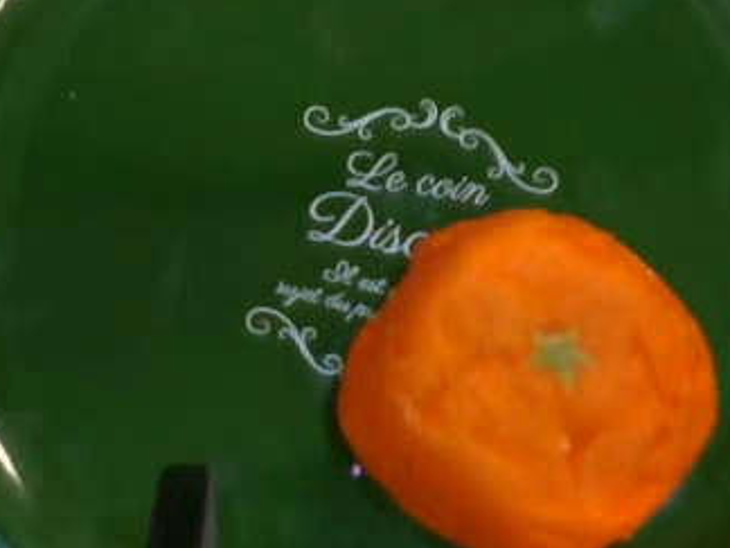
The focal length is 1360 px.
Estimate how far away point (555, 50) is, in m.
0.288
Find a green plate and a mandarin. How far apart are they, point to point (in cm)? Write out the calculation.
Green plate: pixel (57, 174), depth ~ 28.0 cm
Mandarin: pixel (532, 386), depth ~ 22.8 cm
Offset across the image ~ 9.6 cm
Depth offset = 28.0 - 22.8 = 5.2 cm
Distance = sqrt(offset across the image**2 + depth offset**2) = sqrt(9.6**2 + 5.2**2) = 10.9 cm
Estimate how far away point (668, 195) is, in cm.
28.2
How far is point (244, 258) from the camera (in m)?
0.278
